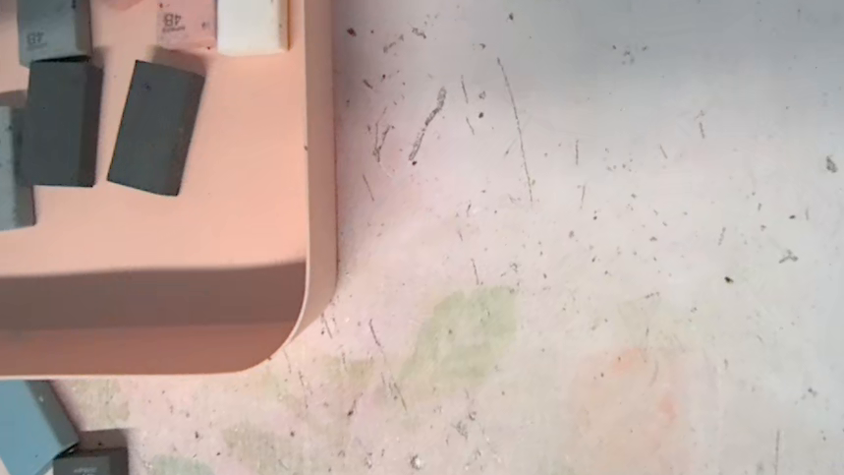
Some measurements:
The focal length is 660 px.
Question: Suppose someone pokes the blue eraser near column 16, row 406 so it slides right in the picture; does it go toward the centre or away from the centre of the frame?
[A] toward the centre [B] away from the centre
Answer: [A]

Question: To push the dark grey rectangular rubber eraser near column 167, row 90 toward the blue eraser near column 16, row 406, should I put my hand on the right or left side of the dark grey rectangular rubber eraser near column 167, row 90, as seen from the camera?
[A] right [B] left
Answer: [A]

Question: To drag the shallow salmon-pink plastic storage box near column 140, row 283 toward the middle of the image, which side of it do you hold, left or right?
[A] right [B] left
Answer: [A]

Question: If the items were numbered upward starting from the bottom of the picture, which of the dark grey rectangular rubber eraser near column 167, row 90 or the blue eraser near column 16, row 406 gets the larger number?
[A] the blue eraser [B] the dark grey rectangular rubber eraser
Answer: [B]

